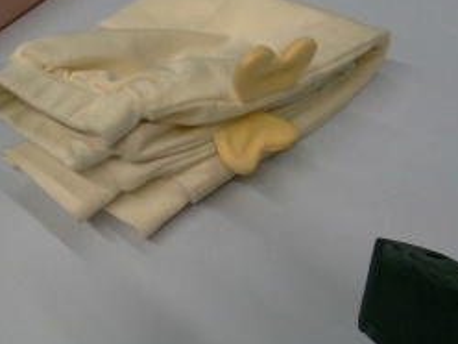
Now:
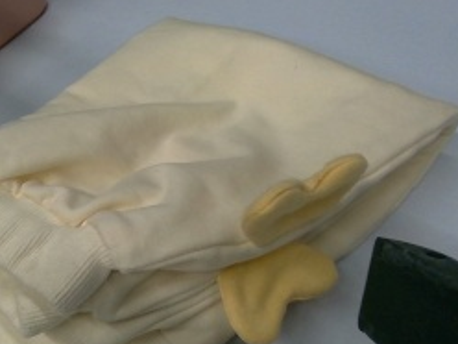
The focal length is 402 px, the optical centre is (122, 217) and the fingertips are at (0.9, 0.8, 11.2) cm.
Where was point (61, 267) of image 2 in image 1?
[107, 111]
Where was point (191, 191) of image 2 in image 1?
[198, 69]
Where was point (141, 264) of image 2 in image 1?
[163, 107]
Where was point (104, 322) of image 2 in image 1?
[131, 162]
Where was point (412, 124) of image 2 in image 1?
[353, 39]
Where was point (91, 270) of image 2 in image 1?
[128, 112]
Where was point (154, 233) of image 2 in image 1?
[173, 87]
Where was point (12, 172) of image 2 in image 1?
[65, 62]
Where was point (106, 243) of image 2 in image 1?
[140, 92]
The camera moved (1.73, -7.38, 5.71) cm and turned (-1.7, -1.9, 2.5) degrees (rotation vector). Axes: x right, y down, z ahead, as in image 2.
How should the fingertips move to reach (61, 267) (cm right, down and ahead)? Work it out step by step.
Same point in image 1: (107, 111)
Lens distortion: small
Without the rotation = (107, 111) rotated by (1.7, 1.9, -2.5) degrees = (115, 99)
Shift in y = 99 - 267 = -168 px
Pixels from centre = 99 - 217 = -118 px
Depth = (focal length * move down - pixels from centre * move ahead) / shift = (402 * (-7.38) - (-118) * 5.71) / (-168) = (-2966.76 - (-673.78)) / (-168) = -2292.98 / (-168) = 13.6 cm
Right of the camera = (x - centre x) * depth / focal length = (61 - 122) * 13.6 / 402 = -2.1 cm
Down from the camera = (y - centre y) * depth / focal length = (267 - 217) * 13.6 / 402 = 1.7 cm
Offset = (right, down, depth) - fingertips = (-2.1, 1.7, 13.6) - (0.9, 0.8, 11.2) = (-3.0, 0.9, 2.4) cm
Between the fingers? no
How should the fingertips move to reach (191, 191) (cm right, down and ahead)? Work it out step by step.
Same point in image 1: (198, 69)
Lens distortion: small
Without the rotation = (198, 69) rotated by (1.7, 1.9, -2.5) degrees = (206, 51)
Shift in y = 51 - 191 = -140 px
Pixels from centre = 51 - 217 = -166 px
Depth = (focal length * move down - pixels from centre * move ahead) / shift = (402 * (-7.38) - (-166) * 5.71) / (-140) = (-2966.76 - (-947.86)) / (-140) = -2018.9 / (-140) = 14.4 cm
Right of the camera = (x - centre x) * depth / focal length = (191 - 122) * 14.4 / 402 = 2.5 cm
Down from the camera = (y - centre y) * depth / focal length = (191 - 217) * 14.4 / 402 = -0.9 cm
Offset = (right, down, depth) - fingertips = (2.5, -0.9, 14.4) - (0.9, 0.8, 11.2) = (1.6, -1.7, 3.2) cm
Between the fingers? no
